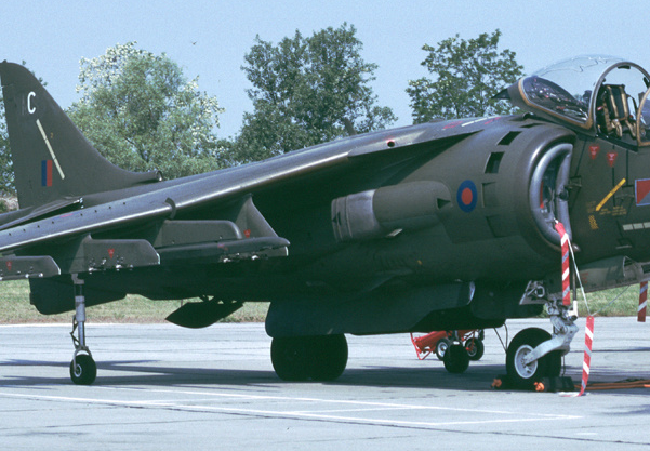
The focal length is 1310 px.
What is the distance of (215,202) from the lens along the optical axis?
15.3 meters

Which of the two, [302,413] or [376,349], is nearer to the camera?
[302,413]

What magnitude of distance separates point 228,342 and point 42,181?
881cm

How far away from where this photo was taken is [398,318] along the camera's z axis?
591 inches

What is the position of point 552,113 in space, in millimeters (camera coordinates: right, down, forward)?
(2383, -1182, 13638)

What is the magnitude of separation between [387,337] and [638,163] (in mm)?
16390

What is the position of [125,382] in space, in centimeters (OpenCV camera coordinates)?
(-248, 196, 1650)

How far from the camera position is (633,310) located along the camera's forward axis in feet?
138

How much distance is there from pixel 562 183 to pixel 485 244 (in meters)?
1.06

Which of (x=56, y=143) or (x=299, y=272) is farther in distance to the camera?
(x=56, y=143)

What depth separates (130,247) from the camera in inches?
589

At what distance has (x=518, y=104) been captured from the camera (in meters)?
14.0

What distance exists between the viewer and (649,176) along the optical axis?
1314 centimetres

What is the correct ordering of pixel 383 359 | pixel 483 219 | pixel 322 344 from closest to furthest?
pixel 483 219, pixel 322 344, pixel 383 359

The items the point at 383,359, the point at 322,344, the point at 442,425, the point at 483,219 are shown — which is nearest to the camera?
the point at 442,425

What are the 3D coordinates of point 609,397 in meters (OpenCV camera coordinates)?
(2.88, 1.74, 13.10)

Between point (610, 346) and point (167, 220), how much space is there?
37.1ft

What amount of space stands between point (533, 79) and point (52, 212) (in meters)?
7.46

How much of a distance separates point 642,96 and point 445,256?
2775 mm

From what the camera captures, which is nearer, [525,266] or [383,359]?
[525,266]

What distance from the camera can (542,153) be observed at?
1356 cm

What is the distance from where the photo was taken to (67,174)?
19.0 meters

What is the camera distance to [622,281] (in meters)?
13.9
